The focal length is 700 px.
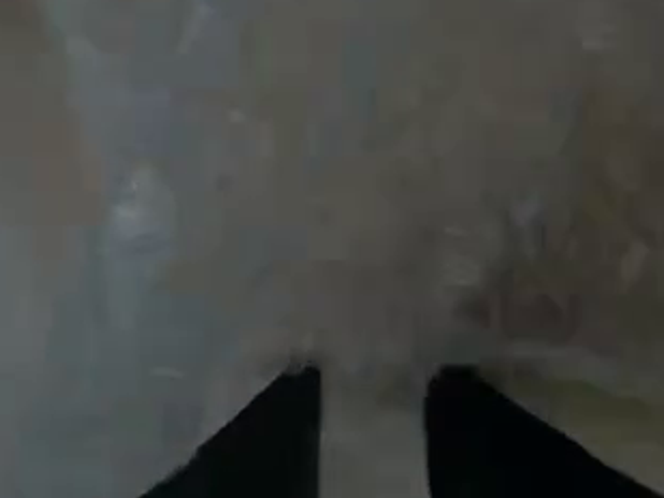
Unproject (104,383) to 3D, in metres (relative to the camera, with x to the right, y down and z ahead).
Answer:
(-0.047, 0.028, 0.141)

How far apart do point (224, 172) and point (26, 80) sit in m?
0.048

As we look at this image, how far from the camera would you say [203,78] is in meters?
0.122

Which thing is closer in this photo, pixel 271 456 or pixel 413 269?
pixel 271 456

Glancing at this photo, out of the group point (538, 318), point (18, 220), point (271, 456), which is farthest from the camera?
point (18, 220)

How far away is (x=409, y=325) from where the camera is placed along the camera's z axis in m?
0.115

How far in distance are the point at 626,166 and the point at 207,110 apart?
69 millimetres

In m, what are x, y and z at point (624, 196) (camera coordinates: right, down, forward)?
(0.041, -0.007, 0.100)

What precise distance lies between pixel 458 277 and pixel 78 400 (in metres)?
0.085

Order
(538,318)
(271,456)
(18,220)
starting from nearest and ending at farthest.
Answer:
(271,456) < (538,318) < (18,220)

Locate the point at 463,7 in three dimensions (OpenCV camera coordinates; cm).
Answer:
(1.9, -3.6, 10.4)

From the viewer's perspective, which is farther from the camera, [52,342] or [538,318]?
[52,342]

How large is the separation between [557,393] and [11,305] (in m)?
0.111

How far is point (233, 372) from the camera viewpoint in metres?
0.129

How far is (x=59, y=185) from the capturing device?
0.137m

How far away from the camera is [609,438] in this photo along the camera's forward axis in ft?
0.347

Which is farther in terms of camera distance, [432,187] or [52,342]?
[52,342]

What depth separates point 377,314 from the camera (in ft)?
0.383

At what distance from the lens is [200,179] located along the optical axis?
0.410 ft

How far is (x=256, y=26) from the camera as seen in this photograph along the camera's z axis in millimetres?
117

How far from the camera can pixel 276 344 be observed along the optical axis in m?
0.125

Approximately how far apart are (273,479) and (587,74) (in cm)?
7.1

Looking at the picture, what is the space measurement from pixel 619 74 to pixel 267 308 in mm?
67
